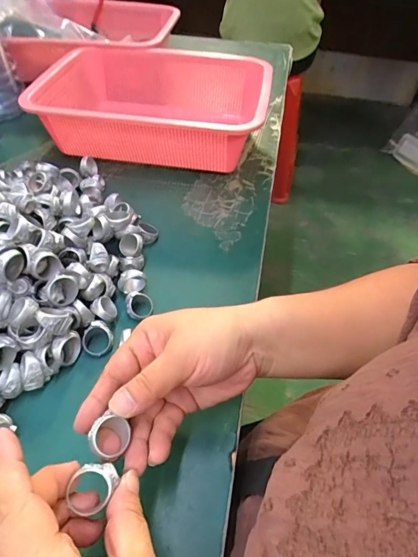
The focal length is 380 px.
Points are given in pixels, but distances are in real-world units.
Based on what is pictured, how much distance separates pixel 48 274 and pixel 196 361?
0.566 ft

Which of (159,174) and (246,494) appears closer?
(246,494)

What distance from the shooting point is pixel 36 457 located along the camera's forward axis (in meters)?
0.268

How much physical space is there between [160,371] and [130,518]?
78 millimetres

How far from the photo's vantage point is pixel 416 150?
184.8 centimetres

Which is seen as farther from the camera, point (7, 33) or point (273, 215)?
point (273, 215)

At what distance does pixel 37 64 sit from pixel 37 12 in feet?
0.532

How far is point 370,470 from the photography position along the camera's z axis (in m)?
0.164

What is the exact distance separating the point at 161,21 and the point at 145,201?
1.451 ft

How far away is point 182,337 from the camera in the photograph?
0.238 meters

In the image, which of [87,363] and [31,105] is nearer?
[87,363]

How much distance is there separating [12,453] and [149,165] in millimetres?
401

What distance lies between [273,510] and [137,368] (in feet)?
0.381

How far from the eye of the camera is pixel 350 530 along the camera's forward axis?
153 millimetres

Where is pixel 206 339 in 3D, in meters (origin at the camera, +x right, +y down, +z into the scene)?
(-0.001, 0.039, 0.239)

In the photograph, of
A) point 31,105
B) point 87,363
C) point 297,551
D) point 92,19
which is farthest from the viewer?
point 92,19

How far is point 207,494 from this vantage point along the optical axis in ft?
0.859

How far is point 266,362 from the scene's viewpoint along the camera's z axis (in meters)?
0.266

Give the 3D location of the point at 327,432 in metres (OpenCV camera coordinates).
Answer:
(0.064, 0.083, 0.204)

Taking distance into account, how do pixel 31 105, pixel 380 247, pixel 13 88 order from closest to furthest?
pixel 31 105
pixel 13 88
pixel 380 247

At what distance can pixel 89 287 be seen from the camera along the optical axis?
336mm

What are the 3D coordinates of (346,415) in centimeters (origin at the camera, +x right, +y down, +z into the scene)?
(7.2, 7.2, 19.9)

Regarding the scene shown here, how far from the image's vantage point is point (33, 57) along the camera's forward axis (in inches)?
22.85
